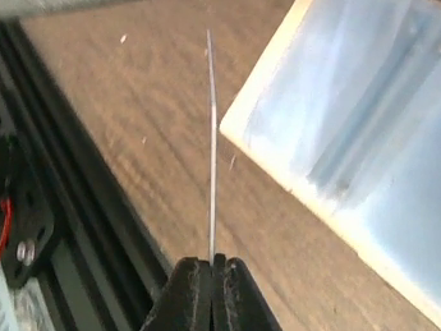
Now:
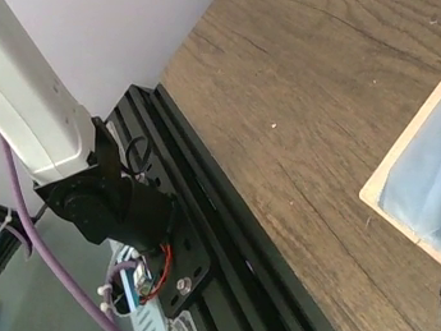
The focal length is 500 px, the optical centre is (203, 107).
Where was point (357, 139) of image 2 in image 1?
[218, 51]
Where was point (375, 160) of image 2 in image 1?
[240, 78]
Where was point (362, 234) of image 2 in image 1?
[226, 178]
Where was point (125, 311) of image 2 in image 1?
out of view
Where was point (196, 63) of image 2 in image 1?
out of view
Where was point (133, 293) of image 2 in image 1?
out of view
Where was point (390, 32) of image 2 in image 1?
out of view
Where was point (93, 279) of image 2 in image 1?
out of view
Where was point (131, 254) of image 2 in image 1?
out of view
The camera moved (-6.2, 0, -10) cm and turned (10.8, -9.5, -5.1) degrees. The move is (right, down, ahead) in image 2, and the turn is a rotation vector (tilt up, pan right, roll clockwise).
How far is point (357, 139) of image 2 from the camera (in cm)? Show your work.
Same point in image 1: (218, 51)
Lens distortion: small
Without the rotation = (218, 51) rotated by (-10.8, 9.5, 5.1) degrees = (303, 151)
Shift in x = 303 − 357 = -54 px
Pixels from centre = 303 − 203 = 100 px
Depth = (focal length × move right − pixels from centre × move ahead) / shift = (500 × (-6.2) − 100 × (-10)) / (-54) = (-3100 − (-1000)) / (-54) = -2100 / (-54) = 38.9 cm
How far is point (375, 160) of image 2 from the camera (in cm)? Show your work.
Same point in image 1: (240, 78)
Lens distortion: small
Without the rotation = (240, 78) rotated by (-10.8, 9.5, 5.1) degrees = (324, 181)
Shift in x = 324 − 375 = -51 px
Pixels from centre = 324 − 203 = 121 px
Depth = (focal length × move right − pixels from centre × move ahead) / shift = (500 × (-6.2) − 121 × (-10)) / (-51) = (-3100 − (-1210)) / (-51) = -1890 / (-51) = 37.1 cm
